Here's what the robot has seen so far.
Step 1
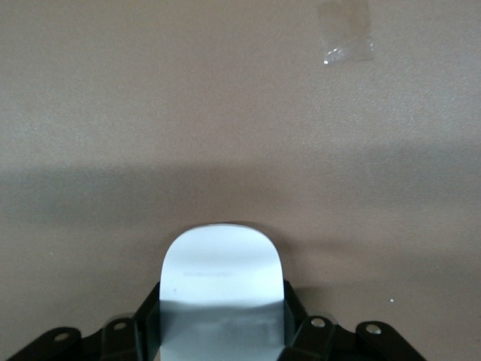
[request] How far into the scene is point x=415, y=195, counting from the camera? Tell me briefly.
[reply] Estimated at 5.7 inches.
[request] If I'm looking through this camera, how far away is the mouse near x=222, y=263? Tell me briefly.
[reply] 5.3 inches or so.
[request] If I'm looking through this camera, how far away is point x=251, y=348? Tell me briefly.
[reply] Looks like 5.1 inches.
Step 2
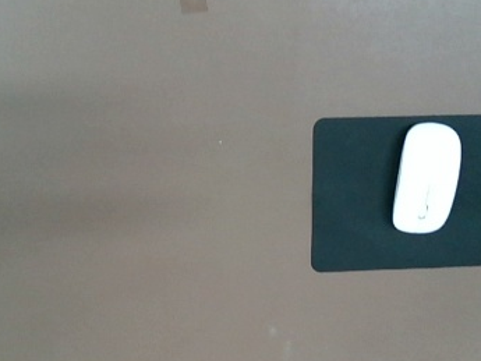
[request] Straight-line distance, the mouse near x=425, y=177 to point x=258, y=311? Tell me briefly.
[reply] Straight line: 8.7 inches.
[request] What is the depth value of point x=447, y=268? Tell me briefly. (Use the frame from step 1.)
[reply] I'd estimate 5.8 inches.
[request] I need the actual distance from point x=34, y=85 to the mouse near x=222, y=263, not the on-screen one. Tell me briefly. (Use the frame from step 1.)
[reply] roughly 5.0 inches
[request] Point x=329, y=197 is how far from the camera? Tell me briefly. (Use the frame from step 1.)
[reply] 5.8 inches or so.
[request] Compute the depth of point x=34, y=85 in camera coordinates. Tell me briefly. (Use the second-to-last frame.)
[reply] Roughly 5.7 inches from the viewpoint.
